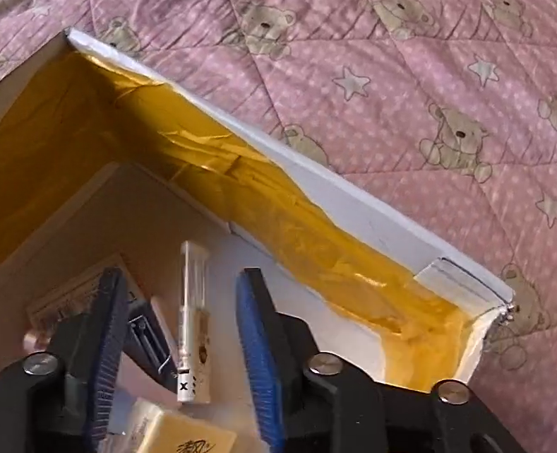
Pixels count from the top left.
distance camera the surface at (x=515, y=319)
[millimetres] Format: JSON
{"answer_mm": 250}
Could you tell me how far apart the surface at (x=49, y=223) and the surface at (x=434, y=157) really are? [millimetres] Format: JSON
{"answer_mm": 263}
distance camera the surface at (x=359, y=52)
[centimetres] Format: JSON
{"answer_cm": 32.3}
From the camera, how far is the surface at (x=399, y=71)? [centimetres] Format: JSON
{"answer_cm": 31.9}
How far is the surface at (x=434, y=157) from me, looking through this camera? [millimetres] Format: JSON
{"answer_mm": 292}
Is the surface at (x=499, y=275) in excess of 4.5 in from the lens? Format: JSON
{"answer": true}
